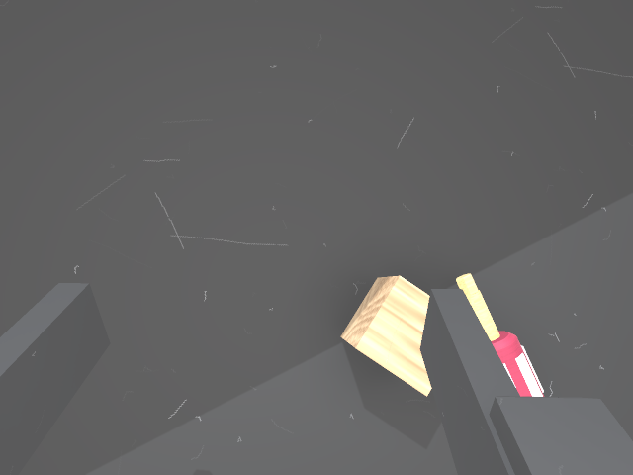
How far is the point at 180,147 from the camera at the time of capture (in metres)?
0.210

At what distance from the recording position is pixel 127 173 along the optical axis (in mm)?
205

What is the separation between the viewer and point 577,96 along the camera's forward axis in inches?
9.55

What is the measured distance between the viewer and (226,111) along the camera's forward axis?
216mm

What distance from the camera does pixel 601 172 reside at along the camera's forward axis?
0.237 m

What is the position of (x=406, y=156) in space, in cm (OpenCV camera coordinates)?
(5.5, -4.9, 22.4)

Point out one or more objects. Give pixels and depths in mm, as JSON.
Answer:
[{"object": "block", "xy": [393, 329], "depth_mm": 170}, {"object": "screwdriver", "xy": [503, 343], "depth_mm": 191}]

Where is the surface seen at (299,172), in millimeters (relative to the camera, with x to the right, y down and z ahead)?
(-10, -38, 216)

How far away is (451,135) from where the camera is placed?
0.229 metres

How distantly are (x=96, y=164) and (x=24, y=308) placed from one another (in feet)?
0.271

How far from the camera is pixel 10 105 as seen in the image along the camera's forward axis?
203mm

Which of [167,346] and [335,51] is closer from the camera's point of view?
[167,346]

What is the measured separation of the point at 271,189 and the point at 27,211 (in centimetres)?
12.9

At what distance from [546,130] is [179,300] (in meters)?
0.245

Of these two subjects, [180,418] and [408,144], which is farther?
[408,144]

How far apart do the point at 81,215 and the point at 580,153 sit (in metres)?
0.299

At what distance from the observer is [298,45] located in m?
0.226

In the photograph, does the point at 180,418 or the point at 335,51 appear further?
the point at 335,51
